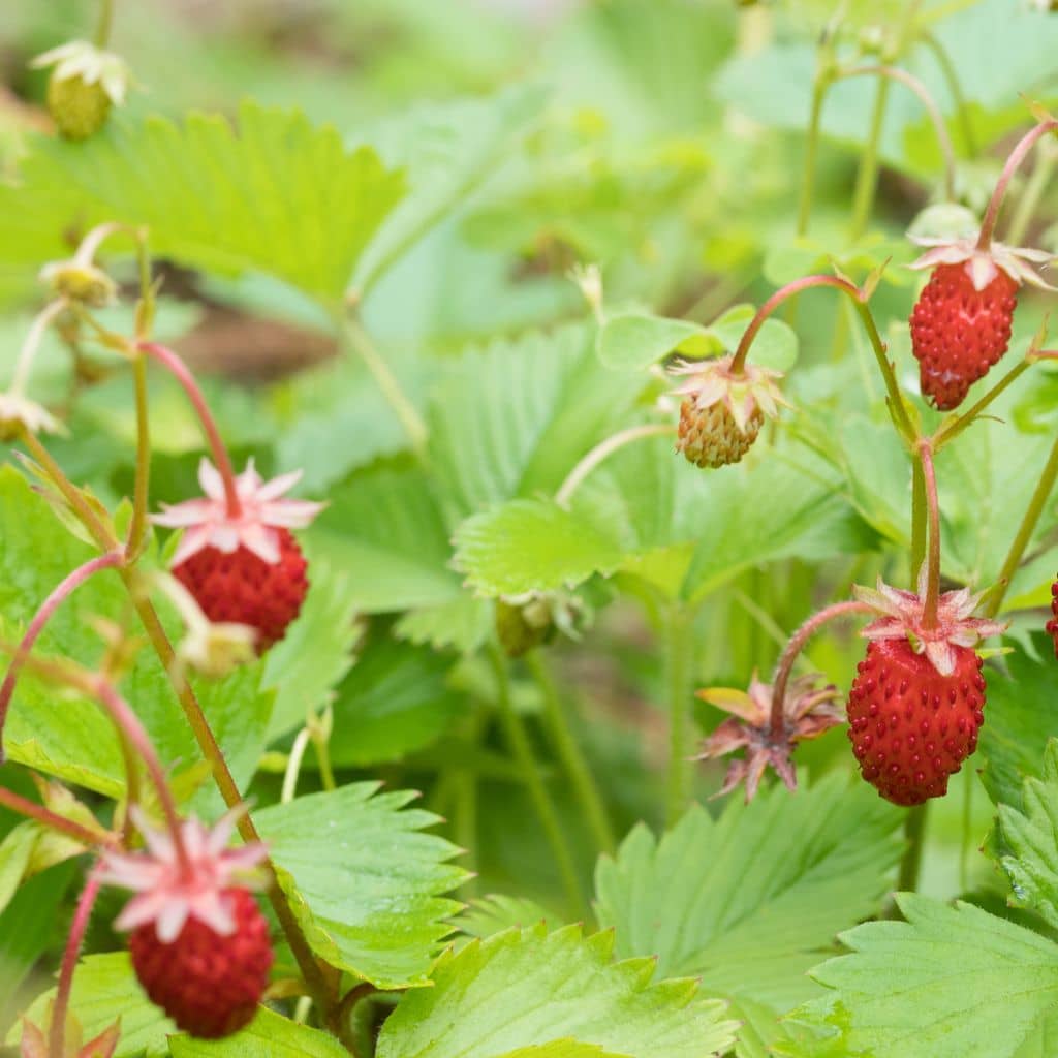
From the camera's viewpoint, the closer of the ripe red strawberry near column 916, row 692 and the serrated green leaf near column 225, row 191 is the ripe red strawberry.
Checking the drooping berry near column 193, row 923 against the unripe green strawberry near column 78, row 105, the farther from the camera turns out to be the unripe green strawberry.
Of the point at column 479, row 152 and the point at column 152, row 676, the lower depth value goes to the point at column 152, row 676.
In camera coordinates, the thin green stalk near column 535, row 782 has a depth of 223 mm.
